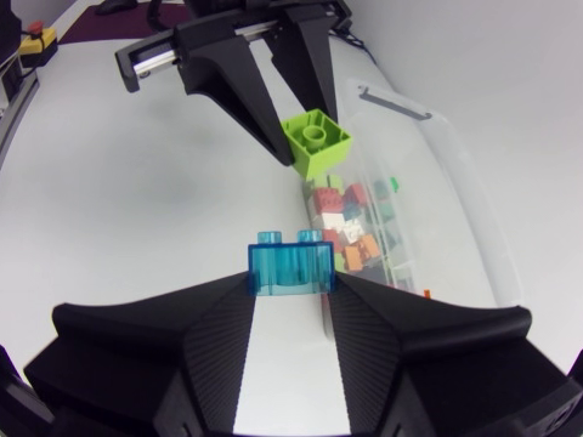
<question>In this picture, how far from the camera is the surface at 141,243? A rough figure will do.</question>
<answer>280 mm, roughly.</answer>
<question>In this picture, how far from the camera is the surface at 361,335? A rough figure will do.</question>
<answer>62 mm, roughly.</answer>
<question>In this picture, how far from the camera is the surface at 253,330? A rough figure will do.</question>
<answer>285 mm, roughly.</answer>
